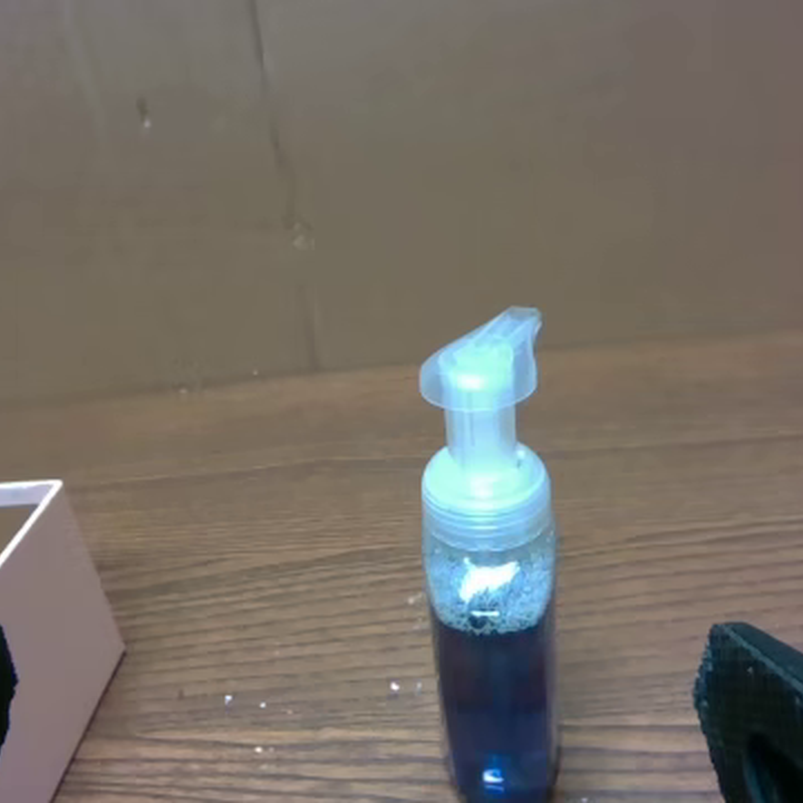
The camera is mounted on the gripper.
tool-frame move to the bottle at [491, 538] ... 4.5 cm right; 5.9 cm down; 11.2 cm forward
